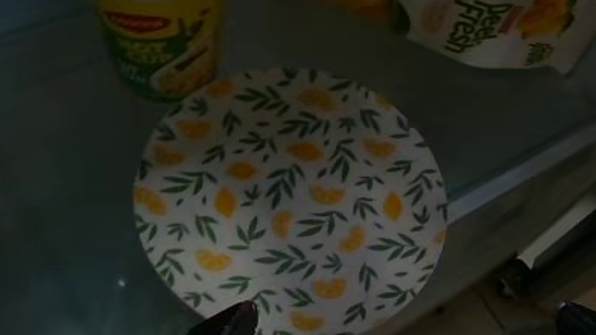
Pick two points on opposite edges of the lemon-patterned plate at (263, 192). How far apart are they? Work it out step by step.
Real size ≈ 13.6 cm
Edges: (147, 144), (434, 263)
Apparent size = √((434 - 147)² + (263 - 144)²) = 311 px
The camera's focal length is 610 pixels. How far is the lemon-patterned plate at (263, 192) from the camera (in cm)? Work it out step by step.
Depth = focal length × real size / apparent size = 610 × 13.6 / 311 = 26.7 cm
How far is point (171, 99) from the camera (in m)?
0.275
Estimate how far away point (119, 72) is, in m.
0.267
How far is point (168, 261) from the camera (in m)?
0.250
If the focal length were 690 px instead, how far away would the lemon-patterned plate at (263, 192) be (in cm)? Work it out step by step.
Depth = focal length × real size / apparent size = 690 × 13.6 / 311 = 30.2 cm
